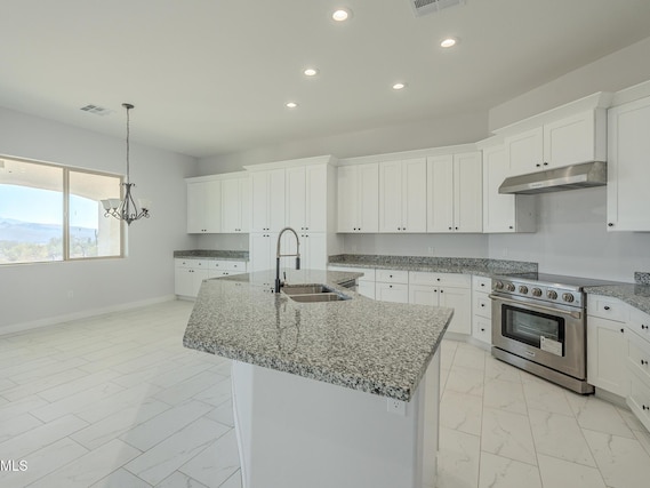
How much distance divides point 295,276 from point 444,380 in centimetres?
174

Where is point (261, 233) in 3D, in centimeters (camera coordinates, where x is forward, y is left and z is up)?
(576, 114, 18)

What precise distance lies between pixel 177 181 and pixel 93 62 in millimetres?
3723

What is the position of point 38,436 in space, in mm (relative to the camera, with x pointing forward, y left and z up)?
(2133, 1943, -1299)

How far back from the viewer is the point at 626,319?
8.59 ft

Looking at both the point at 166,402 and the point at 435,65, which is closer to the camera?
the point at 166,402

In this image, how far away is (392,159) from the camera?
489cm

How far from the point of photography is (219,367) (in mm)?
3349

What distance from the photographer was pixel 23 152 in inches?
174

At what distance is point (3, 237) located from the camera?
433 centimetres

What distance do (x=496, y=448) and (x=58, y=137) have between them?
6.46 m

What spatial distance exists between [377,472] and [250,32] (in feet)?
10.3

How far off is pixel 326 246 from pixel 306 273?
1779mm

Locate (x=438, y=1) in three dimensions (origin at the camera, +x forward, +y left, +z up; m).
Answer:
(2.40, -0.81, 1.75)

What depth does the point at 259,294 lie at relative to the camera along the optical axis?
7.27 ft

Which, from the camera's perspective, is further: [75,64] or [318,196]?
[318,196]

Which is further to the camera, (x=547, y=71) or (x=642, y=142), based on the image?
(x=547, y=71)

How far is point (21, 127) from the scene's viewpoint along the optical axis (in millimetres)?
4382

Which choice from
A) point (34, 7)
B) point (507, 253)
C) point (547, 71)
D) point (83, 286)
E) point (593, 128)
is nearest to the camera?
point (34, 7)

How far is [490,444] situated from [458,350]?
1.89m

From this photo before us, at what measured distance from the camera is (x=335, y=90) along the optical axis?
3.86 metres

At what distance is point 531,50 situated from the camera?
3074 millimetres

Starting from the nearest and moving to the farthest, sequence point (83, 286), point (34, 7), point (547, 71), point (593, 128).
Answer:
point (34, 7), point (593, 128), point (547, 71), point (83, 286)
